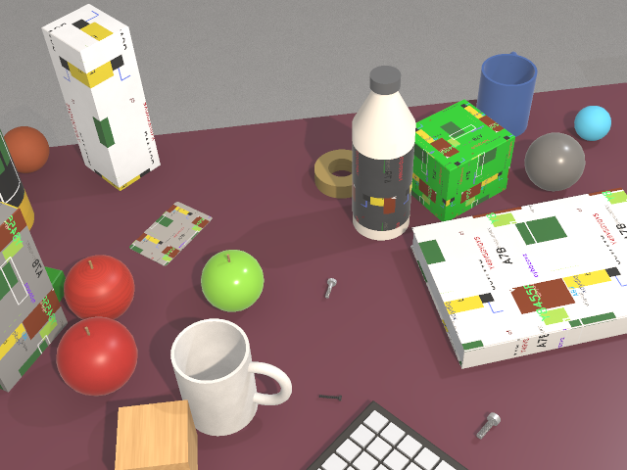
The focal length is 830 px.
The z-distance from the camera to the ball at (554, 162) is 92 cm.
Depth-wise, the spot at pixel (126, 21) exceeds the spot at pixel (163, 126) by 39 cm.
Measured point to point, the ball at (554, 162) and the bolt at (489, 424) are 32 cm apart.
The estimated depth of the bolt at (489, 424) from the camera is 75 cm.
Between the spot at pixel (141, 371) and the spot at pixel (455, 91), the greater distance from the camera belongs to the spot at pixel (455, 91).
